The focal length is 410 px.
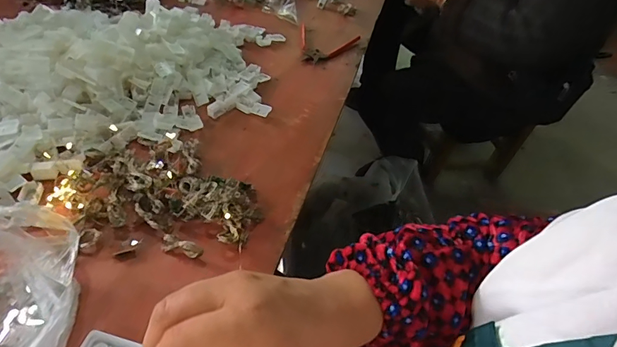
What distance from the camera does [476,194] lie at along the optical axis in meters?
1.381

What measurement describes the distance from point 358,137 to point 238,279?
3.698 ft

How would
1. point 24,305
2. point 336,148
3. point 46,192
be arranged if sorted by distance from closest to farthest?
point 24,305 < point 46,192 < point 336,148

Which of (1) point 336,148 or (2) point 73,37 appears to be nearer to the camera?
(2) point 73,37

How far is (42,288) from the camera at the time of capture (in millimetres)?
345

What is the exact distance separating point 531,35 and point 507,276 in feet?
2.368

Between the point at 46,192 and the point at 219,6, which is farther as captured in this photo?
the point at 219,6

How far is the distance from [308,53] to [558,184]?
4.451ft

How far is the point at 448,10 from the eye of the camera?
3.082ft

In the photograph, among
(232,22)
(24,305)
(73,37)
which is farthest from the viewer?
(232,22)

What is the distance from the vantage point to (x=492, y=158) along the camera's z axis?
4.351ft

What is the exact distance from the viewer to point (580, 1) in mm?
861

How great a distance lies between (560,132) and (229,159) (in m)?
1.518

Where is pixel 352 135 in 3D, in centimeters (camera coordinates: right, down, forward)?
(14.3, -12.7, 135.0)

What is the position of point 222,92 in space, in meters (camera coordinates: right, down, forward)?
(-0.131, -0.123, 0.602)

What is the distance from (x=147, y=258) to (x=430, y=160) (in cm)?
105.0

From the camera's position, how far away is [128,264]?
1.315ft

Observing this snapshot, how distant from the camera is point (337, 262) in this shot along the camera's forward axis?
0.329 m

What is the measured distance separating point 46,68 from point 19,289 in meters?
0.283

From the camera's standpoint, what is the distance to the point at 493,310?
11.97 inches

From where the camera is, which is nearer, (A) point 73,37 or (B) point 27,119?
(B) point 27,119

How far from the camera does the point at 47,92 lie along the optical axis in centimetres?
49.0

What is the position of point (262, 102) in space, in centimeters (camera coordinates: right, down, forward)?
(-6.9, -10.5, 59.7)
